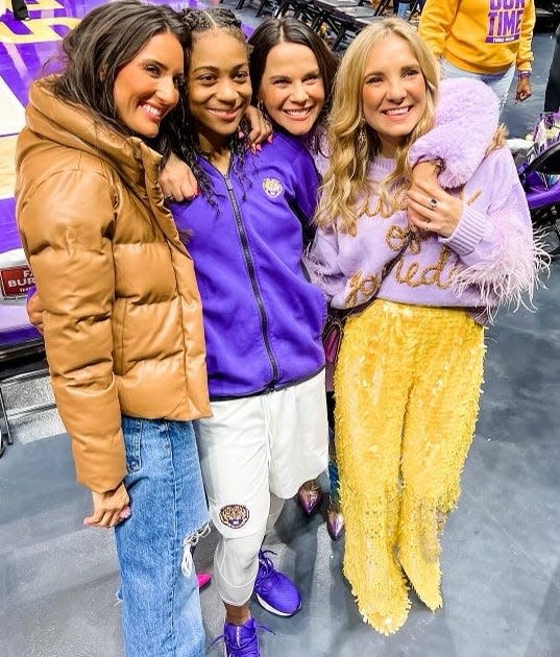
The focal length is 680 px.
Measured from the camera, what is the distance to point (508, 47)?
11.6ft

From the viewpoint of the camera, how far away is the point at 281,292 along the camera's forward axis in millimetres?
1560

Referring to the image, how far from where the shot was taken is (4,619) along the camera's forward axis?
2023mm

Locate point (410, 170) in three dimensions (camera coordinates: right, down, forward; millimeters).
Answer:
(295, -358, 1536)

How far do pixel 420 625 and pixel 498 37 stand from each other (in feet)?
9.37

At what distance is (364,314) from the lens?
170 cm

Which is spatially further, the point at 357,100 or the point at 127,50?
the point at 357,100

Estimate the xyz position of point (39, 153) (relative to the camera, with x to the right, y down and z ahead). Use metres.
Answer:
(-0.44, -0.32, 1.23)

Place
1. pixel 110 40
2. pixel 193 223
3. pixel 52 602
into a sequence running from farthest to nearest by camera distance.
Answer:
pixel 52 602
pixel 193 223
pixel 110 40

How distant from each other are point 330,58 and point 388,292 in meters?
0.58

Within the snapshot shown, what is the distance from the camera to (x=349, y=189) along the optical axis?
5.19 feet

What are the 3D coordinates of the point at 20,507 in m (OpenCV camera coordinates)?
(-0.90, 0.62, 2.36)

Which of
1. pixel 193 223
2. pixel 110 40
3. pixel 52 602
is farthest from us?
pixel 52 602

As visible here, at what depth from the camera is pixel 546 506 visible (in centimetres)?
242

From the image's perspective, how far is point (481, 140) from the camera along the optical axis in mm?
1462

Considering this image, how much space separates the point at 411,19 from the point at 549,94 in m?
2.57

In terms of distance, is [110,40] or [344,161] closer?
[110,40]

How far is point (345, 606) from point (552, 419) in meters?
1.24

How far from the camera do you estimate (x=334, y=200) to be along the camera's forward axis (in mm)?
1597

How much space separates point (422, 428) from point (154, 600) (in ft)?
2.60

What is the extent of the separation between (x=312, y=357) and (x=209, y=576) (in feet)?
3.02

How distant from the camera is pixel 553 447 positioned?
2650mm

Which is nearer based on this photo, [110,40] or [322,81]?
[110,40]
